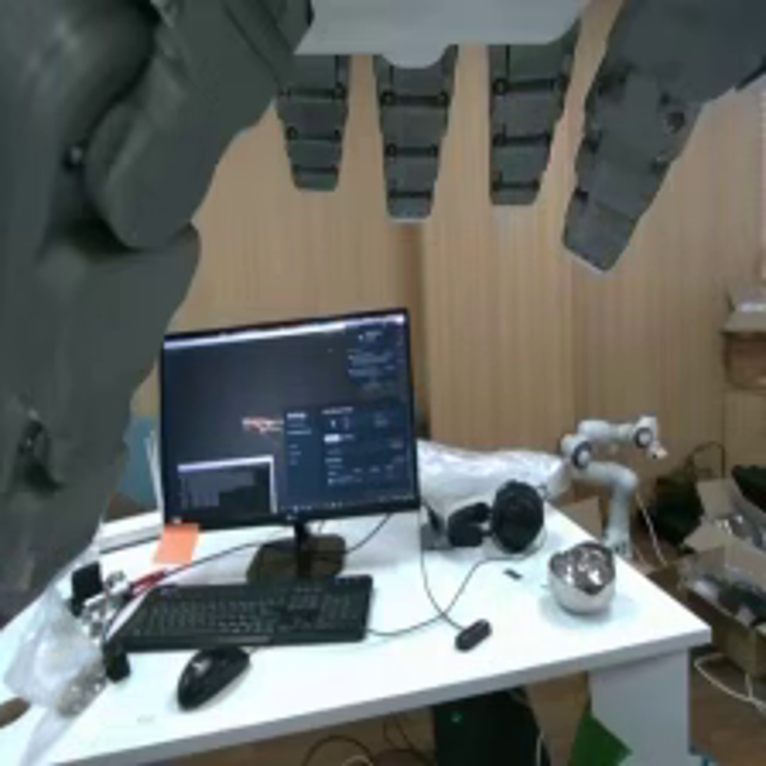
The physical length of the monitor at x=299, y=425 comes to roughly 534 millimeters.
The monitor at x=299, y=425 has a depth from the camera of 1002 millimeters.
